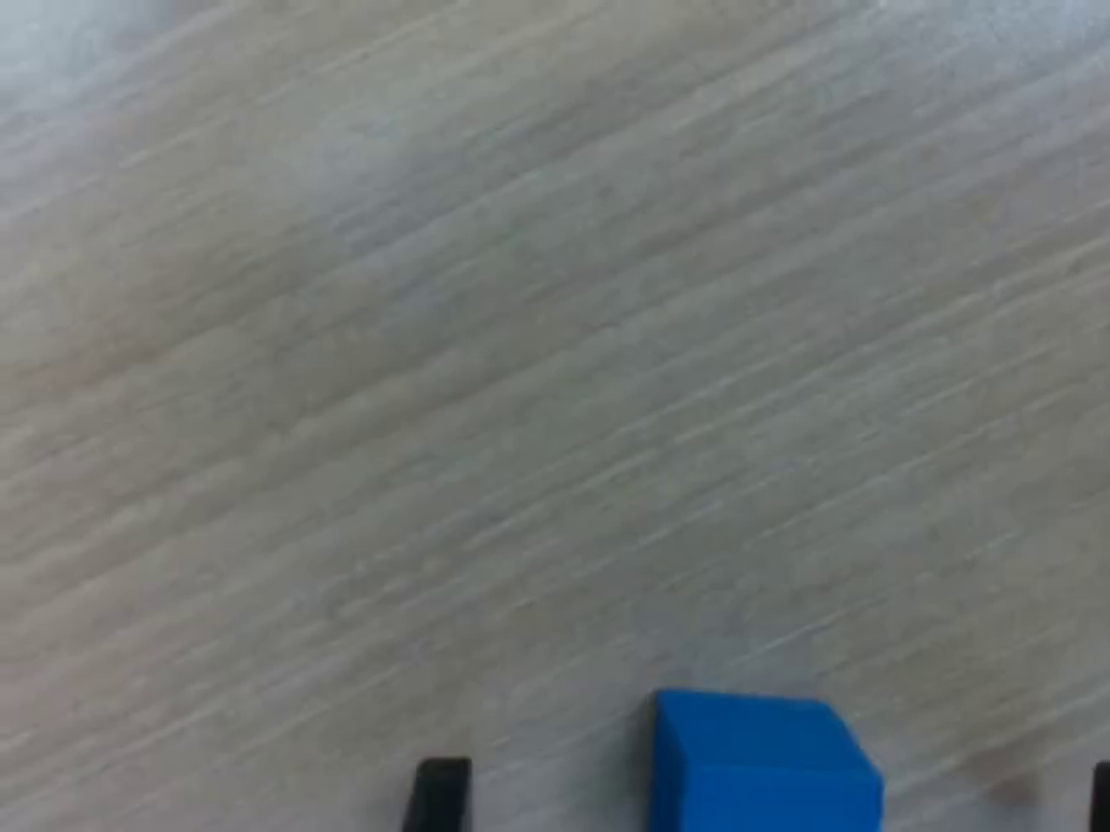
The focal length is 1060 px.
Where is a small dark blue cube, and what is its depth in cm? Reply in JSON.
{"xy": [746, 763], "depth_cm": 13.3}
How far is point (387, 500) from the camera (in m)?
0.15
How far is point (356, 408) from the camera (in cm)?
14.9
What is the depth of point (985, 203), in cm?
14.9
